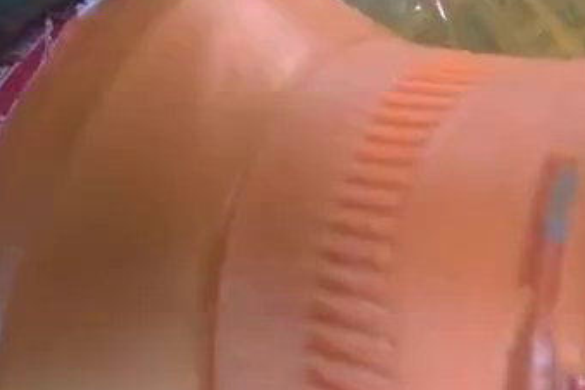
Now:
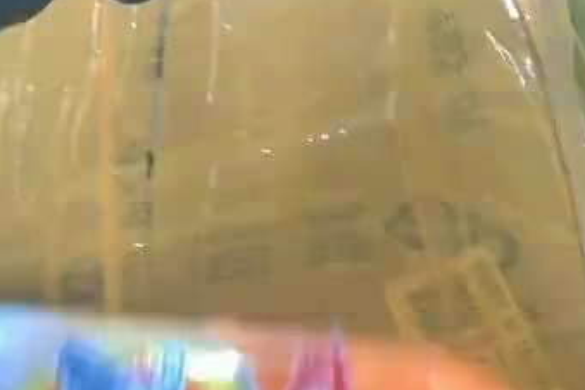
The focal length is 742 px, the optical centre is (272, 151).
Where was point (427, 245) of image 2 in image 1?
out of view
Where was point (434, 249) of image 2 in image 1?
out of view
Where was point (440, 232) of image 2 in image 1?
out of view
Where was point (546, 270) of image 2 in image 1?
out of view
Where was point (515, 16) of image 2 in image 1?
out of view
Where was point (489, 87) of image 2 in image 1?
out of view
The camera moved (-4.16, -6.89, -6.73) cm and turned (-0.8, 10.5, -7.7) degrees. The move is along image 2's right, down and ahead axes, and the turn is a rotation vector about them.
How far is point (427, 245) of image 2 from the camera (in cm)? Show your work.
Match in image 1: out of view, so can't triangulate
Depth by eye ≈ 23.9 cm
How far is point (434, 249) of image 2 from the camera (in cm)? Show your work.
Match in image 1: out of view, so can't triangulate
Depth by eye ≈ 23.8 cm
